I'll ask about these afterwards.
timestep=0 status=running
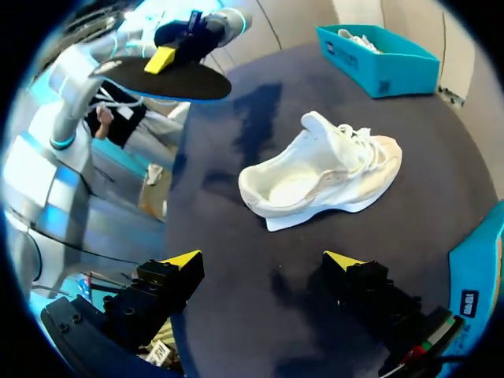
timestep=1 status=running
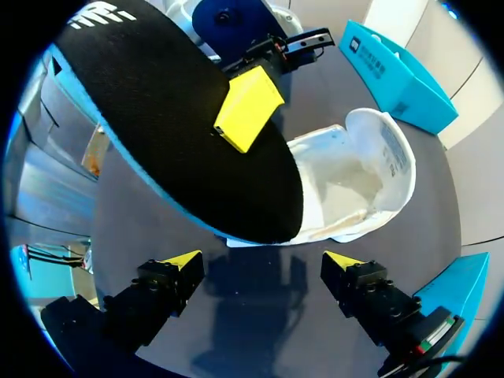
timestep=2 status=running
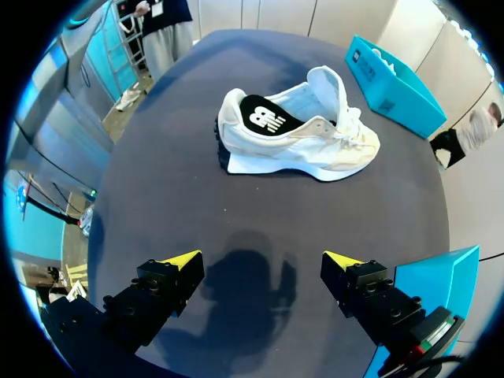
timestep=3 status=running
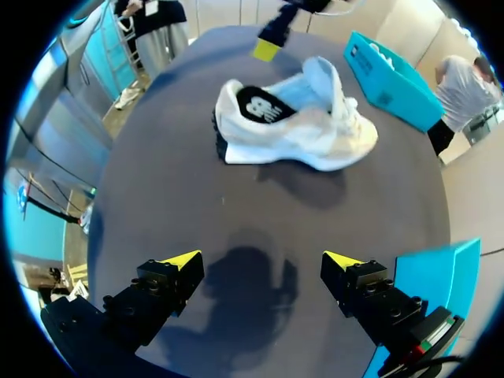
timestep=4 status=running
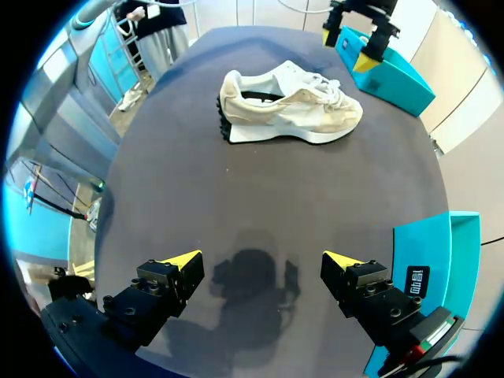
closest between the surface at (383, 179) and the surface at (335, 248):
the surface at (335, 248)
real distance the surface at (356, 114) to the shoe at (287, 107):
153 mm
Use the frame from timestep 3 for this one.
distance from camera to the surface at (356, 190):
263 mm
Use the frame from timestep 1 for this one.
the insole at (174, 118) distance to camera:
48 mm
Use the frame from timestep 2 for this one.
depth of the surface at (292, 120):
224 mm
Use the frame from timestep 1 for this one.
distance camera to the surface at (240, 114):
67 mm
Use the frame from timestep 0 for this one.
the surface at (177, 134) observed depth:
1121 mm
